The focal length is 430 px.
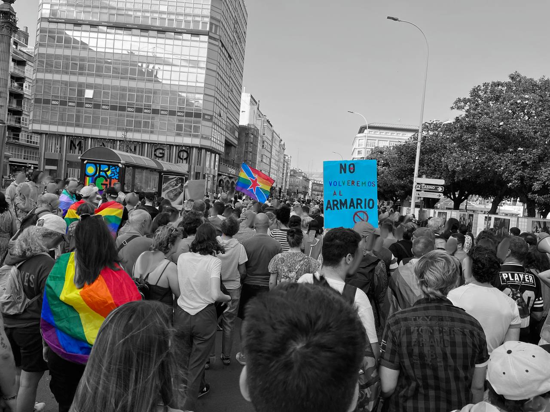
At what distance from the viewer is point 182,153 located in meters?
58.6

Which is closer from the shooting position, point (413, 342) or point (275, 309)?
point (275, 309)

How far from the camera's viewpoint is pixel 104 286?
2939 mm

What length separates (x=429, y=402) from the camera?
103 inches

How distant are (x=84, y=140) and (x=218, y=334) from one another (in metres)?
55.8

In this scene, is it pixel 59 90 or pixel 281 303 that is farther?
pixel 59 90

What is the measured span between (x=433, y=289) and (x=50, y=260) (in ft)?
9.61

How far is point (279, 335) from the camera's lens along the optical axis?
1154 millimetres

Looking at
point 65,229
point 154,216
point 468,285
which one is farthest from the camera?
point 154,216

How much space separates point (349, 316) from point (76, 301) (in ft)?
7.54

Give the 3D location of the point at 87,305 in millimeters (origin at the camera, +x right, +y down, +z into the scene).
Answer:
(-1257, 668, 2896)

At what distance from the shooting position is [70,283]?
293 cm

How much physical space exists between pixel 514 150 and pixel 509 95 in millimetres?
3402

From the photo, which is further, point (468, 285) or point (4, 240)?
point (4, 240)

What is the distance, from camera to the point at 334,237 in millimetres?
3223

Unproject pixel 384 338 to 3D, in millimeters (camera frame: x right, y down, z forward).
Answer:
(716, 871, 2824)

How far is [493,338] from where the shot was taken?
3268 mm

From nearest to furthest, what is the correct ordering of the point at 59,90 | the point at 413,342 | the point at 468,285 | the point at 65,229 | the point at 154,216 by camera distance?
1. the point at 413,342
2. the point at 468,285
3. the point at 65,229
4. the point at 154,216
5. the point at 59,90

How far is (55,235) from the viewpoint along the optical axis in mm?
3969

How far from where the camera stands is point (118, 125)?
56.3 metres

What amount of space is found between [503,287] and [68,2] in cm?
6381

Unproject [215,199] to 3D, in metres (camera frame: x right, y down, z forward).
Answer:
(-2.73, -0.31, 19.80)

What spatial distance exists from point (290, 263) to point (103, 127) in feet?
187
